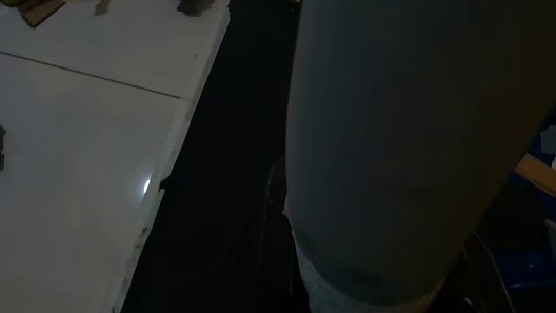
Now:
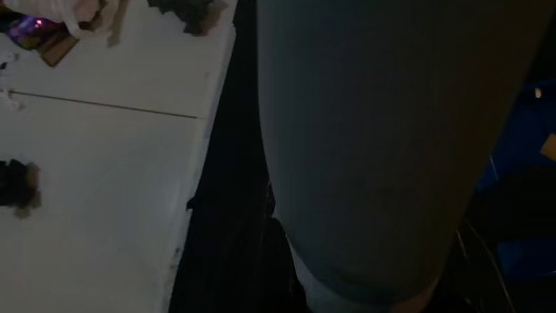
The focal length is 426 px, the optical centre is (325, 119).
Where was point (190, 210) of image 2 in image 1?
[162, 190]
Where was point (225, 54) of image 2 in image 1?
[217, 37]
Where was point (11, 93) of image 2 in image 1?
out of view
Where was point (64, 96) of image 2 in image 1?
[42, 59]
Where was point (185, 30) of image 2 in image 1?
[179, 8]
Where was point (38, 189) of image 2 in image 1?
[2, 152]
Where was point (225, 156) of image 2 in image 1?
[205, 140]
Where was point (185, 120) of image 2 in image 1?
[168, 99]
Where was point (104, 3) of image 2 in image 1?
out of view
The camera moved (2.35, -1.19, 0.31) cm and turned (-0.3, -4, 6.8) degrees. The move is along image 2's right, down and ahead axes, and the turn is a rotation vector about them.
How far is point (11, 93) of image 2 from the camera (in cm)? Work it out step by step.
In image 1: out of view, so can't triangulate
Estimated depth ≈ 84.9 cm
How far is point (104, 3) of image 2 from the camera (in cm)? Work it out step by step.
In image 1: out of view, so can't triangulate
Estimated depth ≈ 81.8 cm
